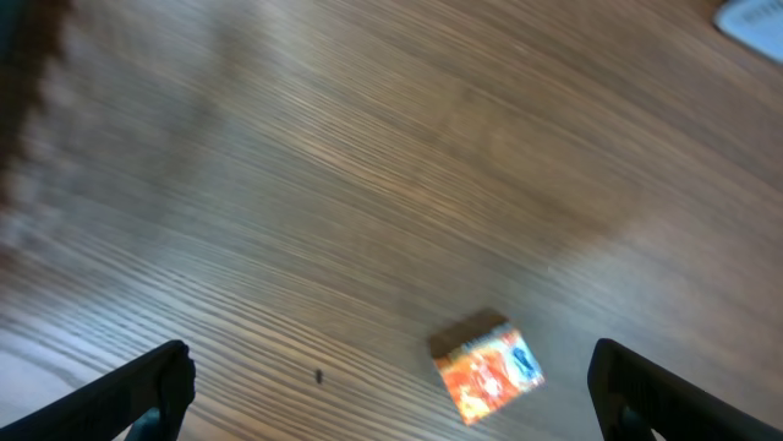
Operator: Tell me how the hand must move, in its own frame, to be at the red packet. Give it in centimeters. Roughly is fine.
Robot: right by 8 cm, down by 17 cm, forward by 15 cm
